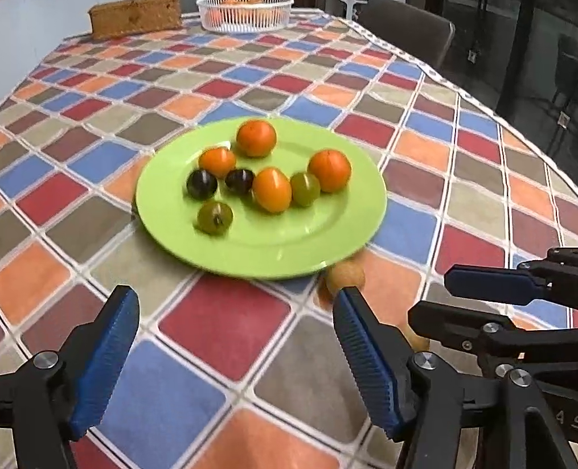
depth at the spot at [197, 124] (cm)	41
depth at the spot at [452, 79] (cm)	167
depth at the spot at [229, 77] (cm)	53
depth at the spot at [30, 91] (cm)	50
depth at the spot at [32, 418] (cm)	5
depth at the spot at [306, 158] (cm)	35
